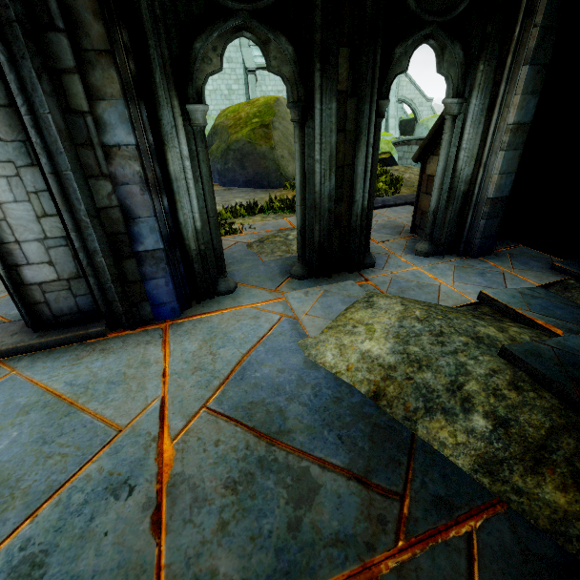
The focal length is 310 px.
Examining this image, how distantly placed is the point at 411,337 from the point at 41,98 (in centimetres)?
369

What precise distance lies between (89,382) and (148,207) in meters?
1.74

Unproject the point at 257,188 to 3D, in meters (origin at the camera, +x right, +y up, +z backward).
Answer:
(-1.32, 4.09, -12.20)

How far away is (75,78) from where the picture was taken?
7.89 feet

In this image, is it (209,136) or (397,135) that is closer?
(209,136)

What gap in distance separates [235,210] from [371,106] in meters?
4.43

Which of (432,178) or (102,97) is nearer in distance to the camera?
(102,97)

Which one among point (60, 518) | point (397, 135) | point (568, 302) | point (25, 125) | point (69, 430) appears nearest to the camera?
point (60, 518)

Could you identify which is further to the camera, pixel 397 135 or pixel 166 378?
pixel 397 135

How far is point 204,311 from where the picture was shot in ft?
12.4

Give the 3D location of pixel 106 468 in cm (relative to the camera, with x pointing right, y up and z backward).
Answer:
(-127, -123, -214)

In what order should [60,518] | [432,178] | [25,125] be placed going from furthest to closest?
[432,178] > [25,125] > [60,518]

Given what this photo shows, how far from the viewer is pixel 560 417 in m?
2.03

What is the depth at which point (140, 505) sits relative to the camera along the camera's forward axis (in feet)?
6.33

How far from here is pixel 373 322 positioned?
126 inches

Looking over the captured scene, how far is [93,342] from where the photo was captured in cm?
334

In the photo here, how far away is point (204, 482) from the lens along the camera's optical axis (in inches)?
80.0

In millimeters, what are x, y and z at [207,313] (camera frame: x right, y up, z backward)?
(-1011, -282, -3753)

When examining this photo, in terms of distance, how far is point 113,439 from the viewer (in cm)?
233

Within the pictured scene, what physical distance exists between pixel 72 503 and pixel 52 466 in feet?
1.23

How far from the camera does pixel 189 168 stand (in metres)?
3.24

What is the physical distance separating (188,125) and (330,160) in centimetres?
163

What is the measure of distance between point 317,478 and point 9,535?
72.3 inches
